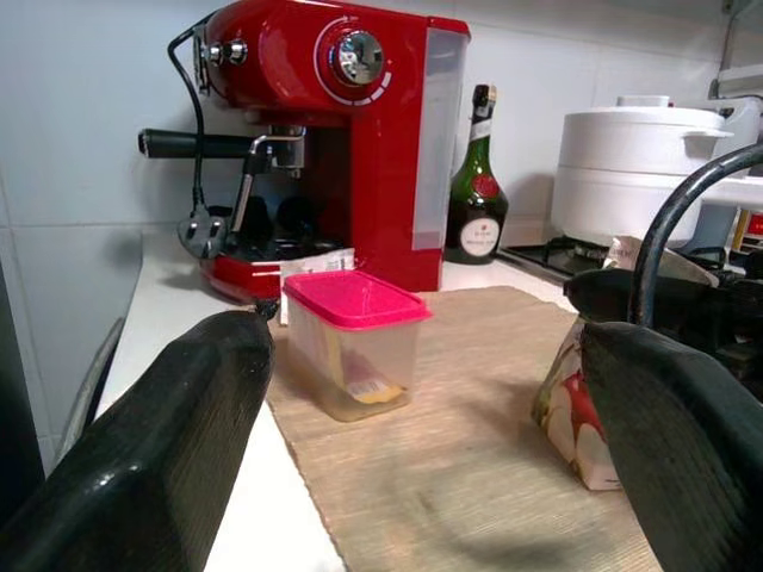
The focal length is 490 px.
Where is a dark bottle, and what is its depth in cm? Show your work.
Pixel: (478, 207)
Edges: (472, 263), (490, 86)
Size in pixels = √((490 - 472)² + (263 - 86)²) = 178 px
True size ≈ 23.6 cm
Depth = focal length × true size / size in pixels = 490 × 23.6 / 178 = 65.0 cm
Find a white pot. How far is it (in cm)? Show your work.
Pixel: (628, 140)
Edges: (643, 171), (647, 107)
Size in pixels = √((647 - 643)² + (171 - 107)²) = 64 px
True size ≈ 7.7 cm
Depth = focal length × true size / size in pixels = 490 × 7.7 / 64 = 59.0 cm
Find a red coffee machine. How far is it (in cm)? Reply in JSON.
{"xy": [353, 86], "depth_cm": 43.6}
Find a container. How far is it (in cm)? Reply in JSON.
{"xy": [353, 322], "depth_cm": 26.2}
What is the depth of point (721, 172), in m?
0.15
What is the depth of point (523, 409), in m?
0.30
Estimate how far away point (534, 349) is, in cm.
39.8
